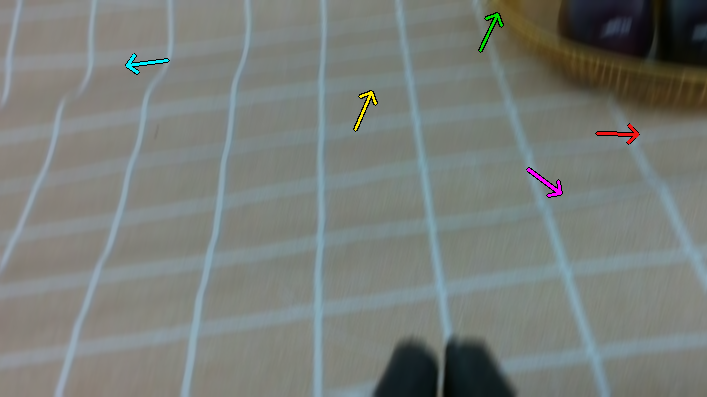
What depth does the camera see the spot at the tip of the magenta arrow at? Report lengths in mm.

It's roughly 321 millimeters from the lens.

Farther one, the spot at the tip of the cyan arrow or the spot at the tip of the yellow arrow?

The farther one is the spot at the tip of the cyan arrow.

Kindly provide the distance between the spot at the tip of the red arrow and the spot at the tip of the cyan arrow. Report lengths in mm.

About 303 millimeters.

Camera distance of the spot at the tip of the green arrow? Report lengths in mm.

Maybe 382 millimeters.

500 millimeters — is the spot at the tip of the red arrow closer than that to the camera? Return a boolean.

true

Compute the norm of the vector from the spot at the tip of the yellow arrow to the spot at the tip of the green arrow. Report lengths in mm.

79 millimeters

